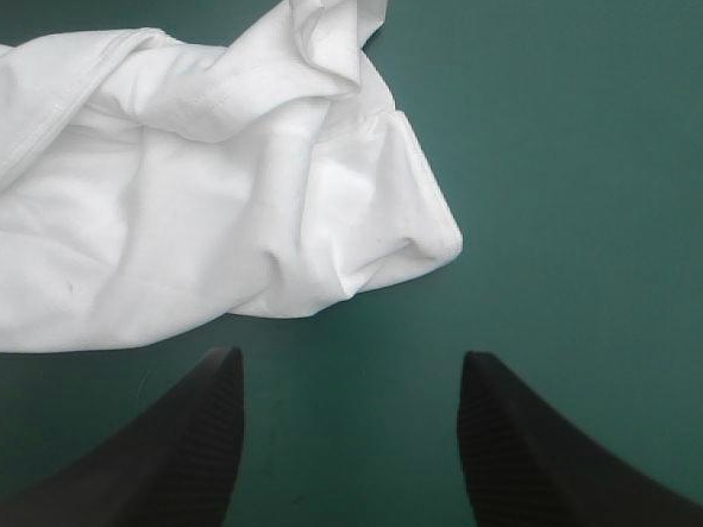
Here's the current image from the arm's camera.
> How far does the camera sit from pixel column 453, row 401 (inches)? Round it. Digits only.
13
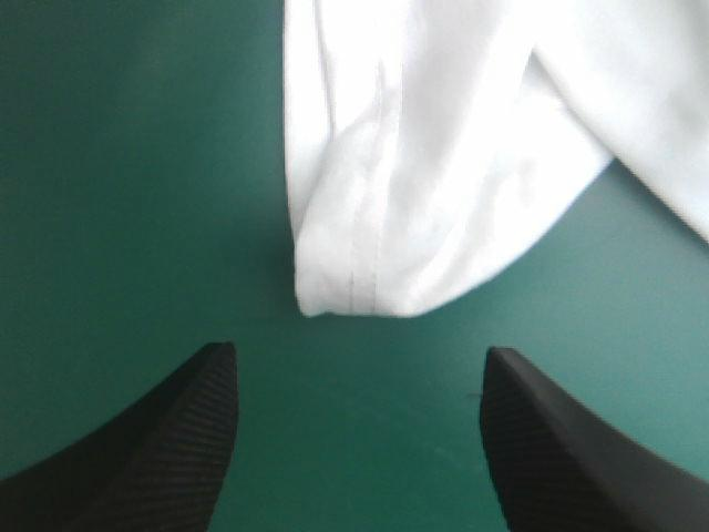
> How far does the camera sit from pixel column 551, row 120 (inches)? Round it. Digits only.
6
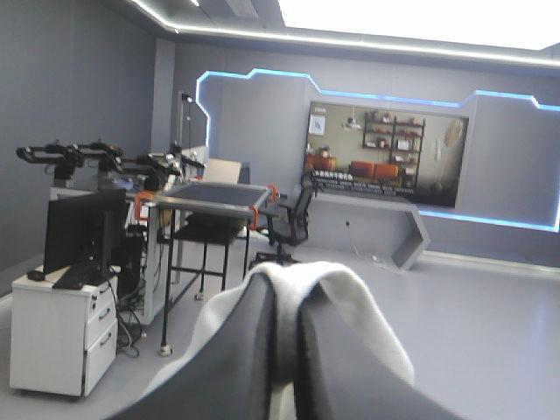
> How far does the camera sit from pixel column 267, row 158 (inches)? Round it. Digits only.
219
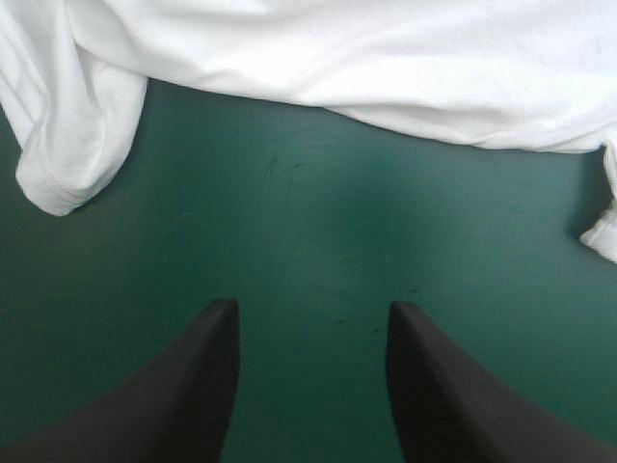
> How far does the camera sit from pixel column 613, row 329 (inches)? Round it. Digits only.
10
